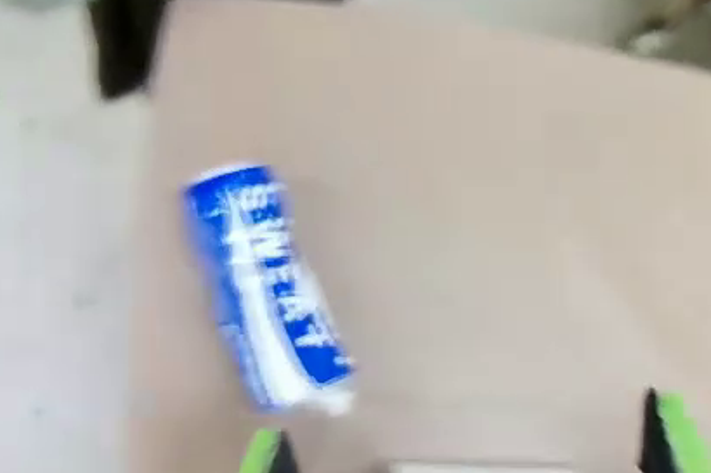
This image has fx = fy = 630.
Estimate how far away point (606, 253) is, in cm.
40.7
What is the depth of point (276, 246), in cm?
32.0
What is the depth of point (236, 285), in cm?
30.7
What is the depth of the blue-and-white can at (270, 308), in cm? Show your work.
Real size ≈ 12.8 cm
Opposite edges: (216, 170), (308, 404)
Size in pixels = sqrt((308 - 216)^2 + (404 - 170)^2) = 251 px
Depth = focal length * real size / size in pixels = 630 * 12.8 / 251 = 32.1 cm
